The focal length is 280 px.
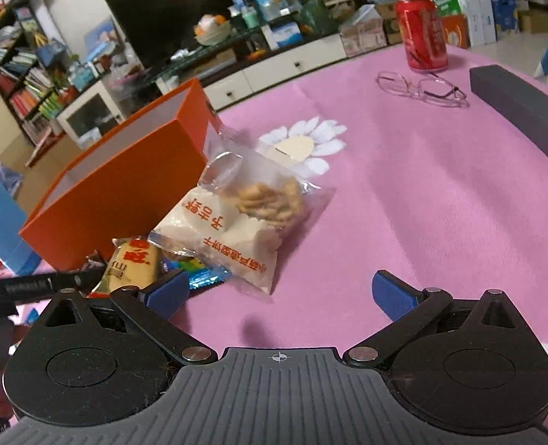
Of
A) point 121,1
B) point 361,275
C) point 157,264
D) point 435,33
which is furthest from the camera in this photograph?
point 121,1

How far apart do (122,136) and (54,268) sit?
222 mm

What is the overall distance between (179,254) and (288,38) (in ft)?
4.836

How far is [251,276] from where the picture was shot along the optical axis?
18.9 cm

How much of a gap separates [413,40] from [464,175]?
0.238 metres

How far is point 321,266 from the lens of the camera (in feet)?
0.625

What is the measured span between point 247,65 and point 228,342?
1.496 meters

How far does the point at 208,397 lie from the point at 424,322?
5.9cm

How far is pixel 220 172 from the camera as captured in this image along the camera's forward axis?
0.699ft

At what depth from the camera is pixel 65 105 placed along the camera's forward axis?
4.666ft

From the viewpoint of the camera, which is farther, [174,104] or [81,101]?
[81,101]

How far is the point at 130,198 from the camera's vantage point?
25.6cm

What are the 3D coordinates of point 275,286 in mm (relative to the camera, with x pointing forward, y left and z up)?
(195, -1, -45)

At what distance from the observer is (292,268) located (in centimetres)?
19.9

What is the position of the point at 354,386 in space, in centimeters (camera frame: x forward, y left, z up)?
(5.0, -1.6, -3.4)

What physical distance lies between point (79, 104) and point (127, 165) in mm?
1804

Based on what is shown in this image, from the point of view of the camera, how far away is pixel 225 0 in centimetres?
130.5

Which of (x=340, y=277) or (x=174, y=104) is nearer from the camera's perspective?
(x=340, y=277)

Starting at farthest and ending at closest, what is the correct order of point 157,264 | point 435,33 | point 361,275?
point 435,33
point 157,264
point 361,275

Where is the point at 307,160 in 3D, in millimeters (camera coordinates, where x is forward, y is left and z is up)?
(284, -34, 63)

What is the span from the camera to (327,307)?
0.551 feet

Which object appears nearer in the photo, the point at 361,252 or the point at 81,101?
the point at 361,252

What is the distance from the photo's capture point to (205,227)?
0.638 ft
